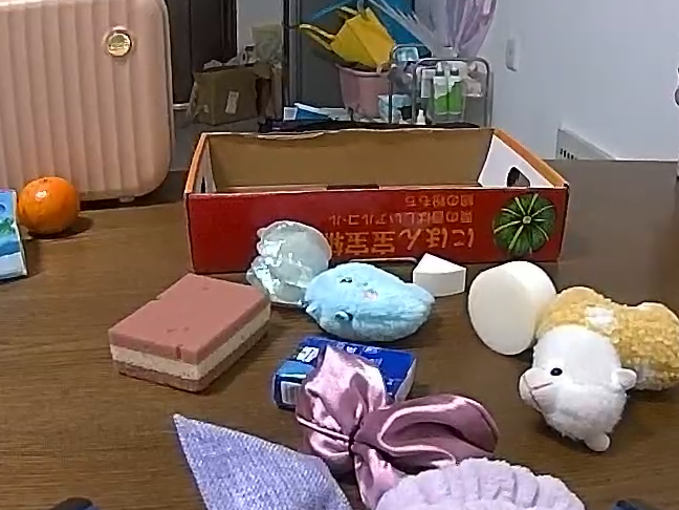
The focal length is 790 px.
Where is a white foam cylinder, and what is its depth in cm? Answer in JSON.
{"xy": [510, 306], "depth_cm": 52.1}
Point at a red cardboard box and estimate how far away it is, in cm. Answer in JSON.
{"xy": [377, 209], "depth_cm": 65.0}
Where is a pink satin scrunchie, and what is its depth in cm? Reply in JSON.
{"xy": [388, 424], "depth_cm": 37.7}
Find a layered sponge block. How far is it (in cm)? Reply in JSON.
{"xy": [191, 333], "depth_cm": 49.8}
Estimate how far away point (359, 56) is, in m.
2.929
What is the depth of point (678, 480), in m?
0.414
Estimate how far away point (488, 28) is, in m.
2.389
